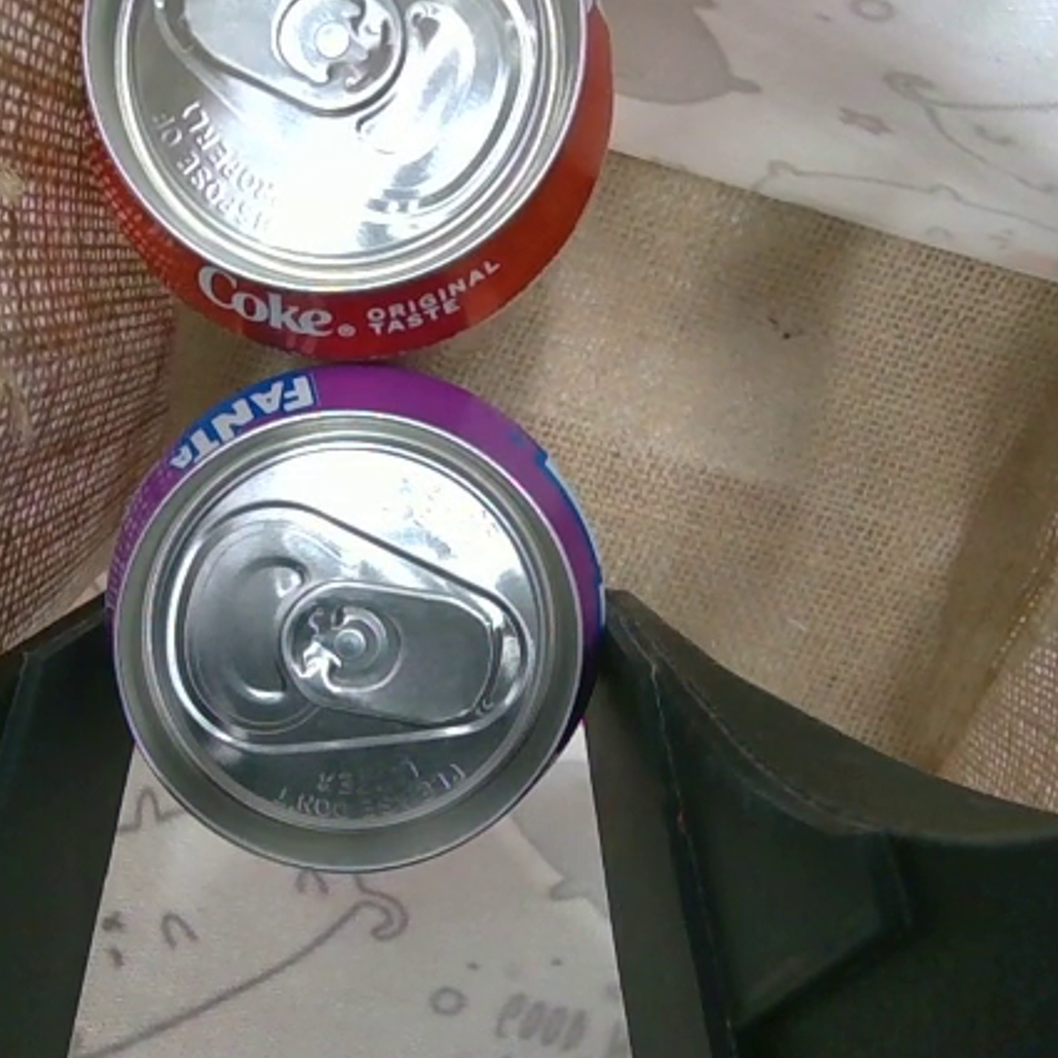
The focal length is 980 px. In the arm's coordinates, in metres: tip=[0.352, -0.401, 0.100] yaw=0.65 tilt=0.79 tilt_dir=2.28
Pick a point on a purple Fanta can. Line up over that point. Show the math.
Purple Fanta can: at (342, 638)
Going straight down, the gripper lands at: (362, 612)
Offset right in the picture ≈ 0.001 m
Offset up in the picture ≈ 0.004 m
Picture right, in the arm's axes = (cos(yaw), sin(yaw)) = (cos(0.65), sin(0.65)) = (0.796, 0.605)
Picture up, in the arm's axes = (-sin(yaw), cos(yaw)) = (-0.605, 0.796)
Move = offset right × picture right + offset up × picture up = 0.001 × (0.796, 0.605) + 0.004 × (-0.605, 0.796) = (-0.002, 0.004) m
Goal = tip + move = (0.352, -0.401) + (-0.002, 0.004) = (0.350, -0.397) m
Distance to move = √((-0.002)² + 0.004²) = 0.004 m
Lined up to begin with (within 0.02 m)? 0.004 < 0.02, so yes
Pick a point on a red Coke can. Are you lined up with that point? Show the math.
Red Coke can: at (342, 80)
Going straight down, the gripper lands at: (362, 612)
Offset right in the picture ≈ 0.002 m
Offset up in the picture ≈ 0.066 m
Picture right, in the arm's axes = (cos(yaw), sin(yaw)) = (cos(0.65), sin(0.65)) = (0.796, 0.605)
Picture up, in the arm's axes = (-sin(yaw), cos(yaw)) = (-0.605, 0.796)
Move = offset right × picture right + offset up × picture up = 0.002 × (0.796, 0.605) + 0.066 × (-0.605, 0.796) = (-0.038, 0.054) m
Goal = tip + move = (0.352, -0.401) + (-0.038, 0.054) = (0.314, -0.347) m
Distance to move = √((-0.038)² + 0.054²) = 0.066 m
Lined up (within 0.02 m)? 0.066 ≥ 0.02, so no
